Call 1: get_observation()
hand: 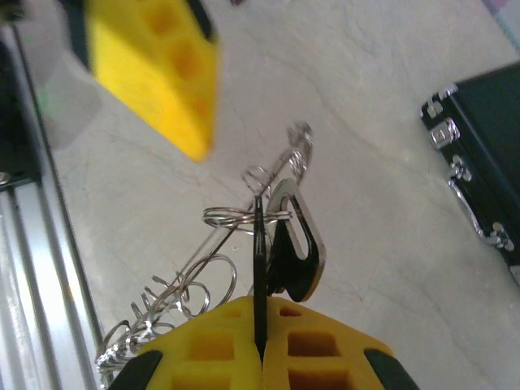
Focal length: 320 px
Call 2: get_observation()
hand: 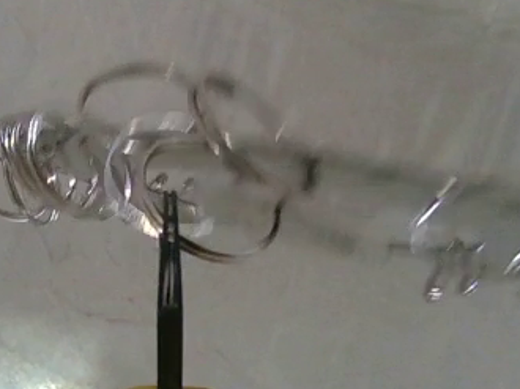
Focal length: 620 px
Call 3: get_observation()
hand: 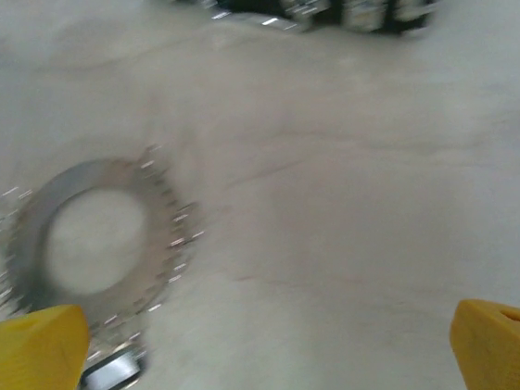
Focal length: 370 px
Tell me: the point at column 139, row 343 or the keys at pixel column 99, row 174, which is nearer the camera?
The closer one is the point at column 139, row 343.
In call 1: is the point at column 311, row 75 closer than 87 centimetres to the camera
yes
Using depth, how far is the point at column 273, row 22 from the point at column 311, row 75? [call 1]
They're about 10.3 centimetres apart.
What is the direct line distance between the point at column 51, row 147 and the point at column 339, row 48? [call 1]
About 41.5 centimetres.
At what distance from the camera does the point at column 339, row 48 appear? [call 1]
47.3 centimetres from the camera.
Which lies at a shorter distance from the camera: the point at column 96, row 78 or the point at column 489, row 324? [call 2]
I'd say the point at column 489, row 324.
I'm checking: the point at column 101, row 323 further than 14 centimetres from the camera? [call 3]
yes
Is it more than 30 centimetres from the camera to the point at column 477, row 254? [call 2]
no
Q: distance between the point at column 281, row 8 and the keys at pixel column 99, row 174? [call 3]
roughly 21.7 centimetres
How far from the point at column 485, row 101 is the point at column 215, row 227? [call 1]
Estimated: 36.6 centimetres.
